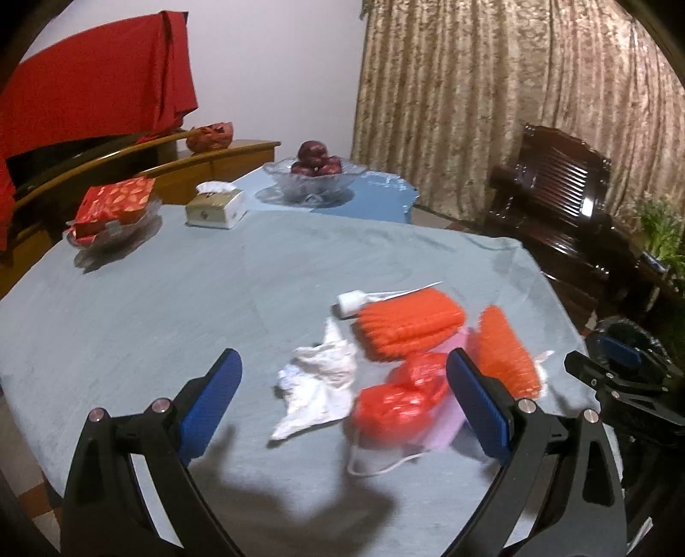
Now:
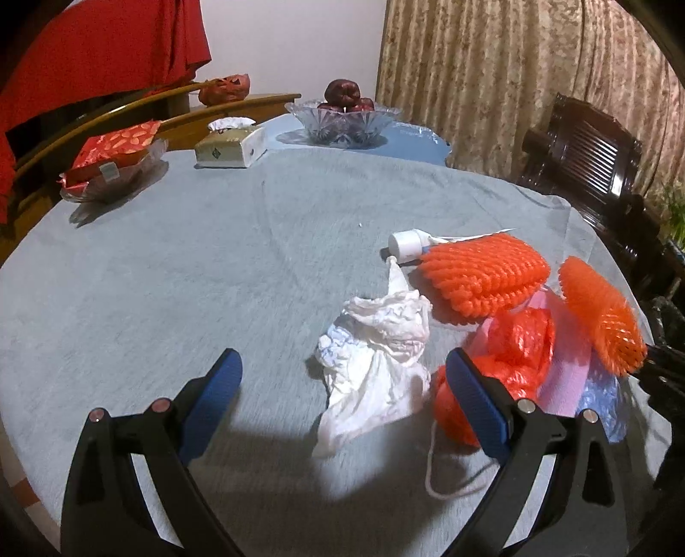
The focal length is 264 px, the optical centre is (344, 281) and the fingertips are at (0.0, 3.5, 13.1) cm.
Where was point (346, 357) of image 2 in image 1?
[297, 384]
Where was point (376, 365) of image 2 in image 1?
[317, 389]
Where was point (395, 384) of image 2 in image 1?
[329, 401]
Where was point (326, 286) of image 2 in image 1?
[288, 336]
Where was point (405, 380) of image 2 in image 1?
[334, 399]
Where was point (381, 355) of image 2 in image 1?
[321, 383]
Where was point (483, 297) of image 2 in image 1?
[400, 342]
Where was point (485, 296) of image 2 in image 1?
[402, 341]
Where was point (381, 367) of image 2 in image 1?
[320, 391]
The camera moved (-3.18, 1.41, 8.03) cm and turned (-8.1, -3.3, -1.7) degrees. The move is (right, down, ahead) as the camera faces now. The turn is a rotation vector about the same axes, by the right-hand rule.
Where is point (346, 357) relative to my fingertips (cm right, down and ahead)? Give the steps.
Match in image 1: (297, 384)
Lens distortion: too large to triangulate
Estimated depth ≈ 13.9 cm
Right of the camera = (x - centre x) * depth / focal length = (346 - 344) * 13.9 / 264 = 0.1 cm
Down from the camera = (y - centre y) * depth / focal length = (357 - 281) * 13.9 / 264 = 4.0 cm
From the fingertips = (right, down, depth) - fingertips = (0.1, 4.0, 13.9) - (0.0, 3.5, 13.1) = (0.1, 0.5, 0.8) cm
Would the fingertips close on that exact spot? maybe
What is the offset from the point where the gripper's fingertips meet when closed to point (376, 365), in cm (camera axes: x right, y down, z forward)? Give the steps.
Match in image 1: (317, 389)
Lens distortion: too large to triangulate
Estimated depth ≈ 14.2 cm
Right of the camera ≈ 1.8 cm
Down from the camera ≈ 4.7 cm
From the fingertips = (right, down, depth) - fingertips = (1.8, 4.7, 14.2) - (0.0, 3.5, 13.1) = (1.8, 1.2, 1.1) cm
Would the fingertips close on that exact spot? maybe
